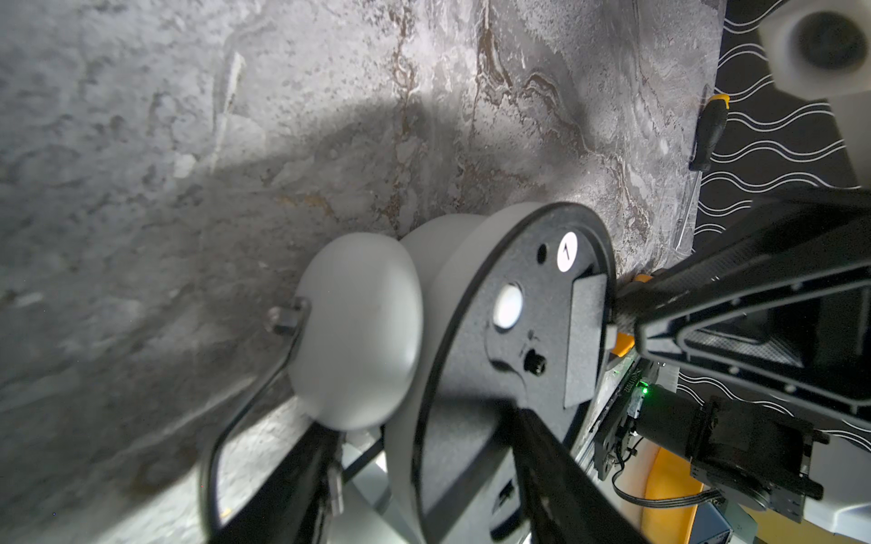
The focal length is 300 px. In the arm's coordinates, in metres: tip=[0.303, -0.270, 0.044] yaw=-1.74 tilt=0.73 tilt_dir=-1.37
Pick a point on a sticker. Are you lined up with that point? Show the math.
Sticker: pixel (567, 254)
Spot straight below the gripper: (429, 429)
Offset right in the picture ≈ 0.043 m
Offset up in the picture ≈ 0.050 m
Picture right, in the arm's axes = (cos(yaw), sin(yaw)) = (cos(-1.74), sin(-1.74)) = (-0.168, -0.986)
Picture up, in the arm's axes = (-sin(yaw), cos(yaw)) = (0.986, -0.168)
Move = offset right × picture right + offset up × picture up = 0.043 × (-0.168, -0.986) + 0.050 × (0.986, -0.168) = (0.042, -0.051) m
Goal = tip + move = (0.303, -0.270) + (0.042, -0.051) = (0.345, -0.321) m
Length of the move = √(0.042² + (-0.051)²) = 0.066 m
Lined up (within 0.02 m)? 0.066 ≥ 0.02, so no
